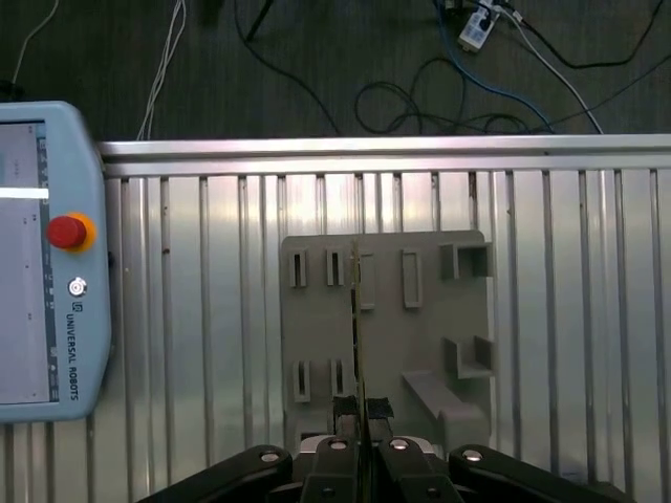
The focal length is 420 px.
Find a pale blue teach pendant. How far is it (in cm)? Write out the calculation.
Location: (43, 210)
Endpoints: (55, 102), (55, 420)
Apparent span = 420 - 102 = 318 px
Real span ≈ 29.3 cm
Depth = focal length · real span / apparent span = 420 · 29.3 / 318 = 38.7 cm
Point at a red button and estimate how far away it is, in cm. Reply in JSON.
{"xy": [66, 231], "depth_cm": 35.6}
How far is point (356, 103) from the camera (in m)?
1.27
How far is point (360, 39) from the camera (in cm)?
127.5
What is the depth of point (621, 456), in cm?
43.3
